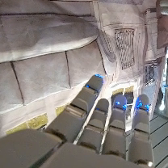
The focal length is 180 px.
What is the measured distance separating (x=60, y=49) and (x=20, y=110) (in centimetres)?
24.7

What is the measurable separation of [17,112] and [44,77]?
15.0 cm

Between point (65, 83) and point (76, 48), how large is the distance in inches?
5.37

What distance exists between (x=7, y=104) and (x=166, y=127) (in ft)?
7.21

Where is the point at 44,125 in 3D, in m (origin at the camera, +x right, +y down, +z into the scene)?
(-0.155, 0.162, 0.797)

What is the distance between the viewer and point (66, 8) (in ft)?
2.55

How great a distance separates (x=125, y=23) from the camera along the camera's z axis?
3.156ft

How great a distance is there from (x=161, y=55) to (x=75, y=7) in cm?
66.8

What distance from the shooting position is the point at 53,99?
792mm

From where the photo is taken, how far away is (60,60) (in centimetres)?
75.5

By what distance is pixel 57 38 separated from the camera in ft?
2.41

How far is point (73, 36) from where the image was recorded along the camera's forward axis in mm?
770

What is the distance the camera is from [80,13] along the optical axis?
81.5 cm

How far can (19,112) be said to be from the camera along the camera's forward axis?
2.352 ft

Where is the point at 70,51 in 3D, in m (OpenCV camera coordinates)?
(-0.042, -0.113, 0.766)

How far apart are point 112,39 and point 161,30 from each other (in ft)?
1.43

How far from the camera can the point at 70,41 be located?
0.76m

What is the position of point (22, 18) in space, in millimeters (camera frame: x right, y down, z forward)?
(-180, -184, 676)
